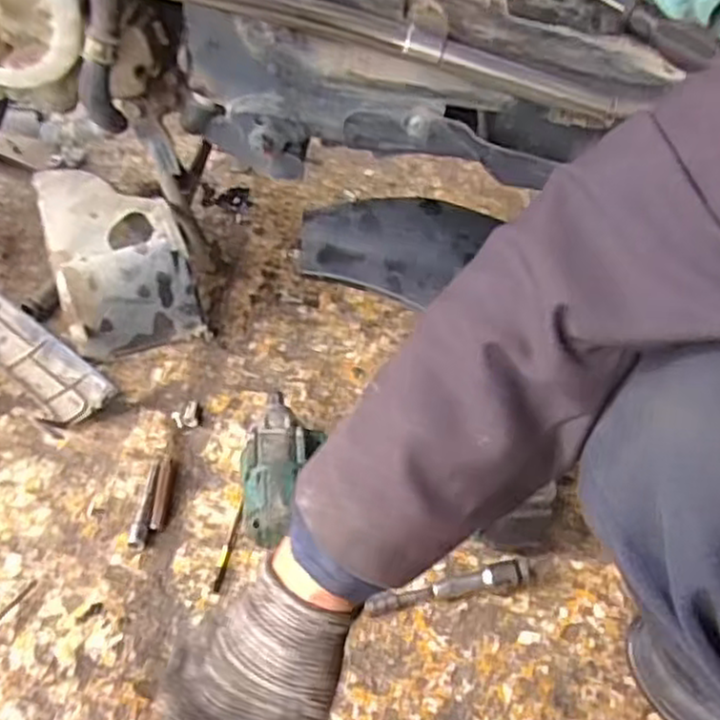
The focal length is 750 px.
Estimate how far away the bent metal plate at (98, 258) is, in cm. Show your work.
Opposite edges: (66, 169), (113, 358)
Real span ≈ 20.0 cm
Apparent span = sqrt((113 - 66)^2 + (358 - 169)^2) = 195 px
Distance from the camera = focal length * real span / apparent span = 750 * 20.0 / 195 = 76.9 cm
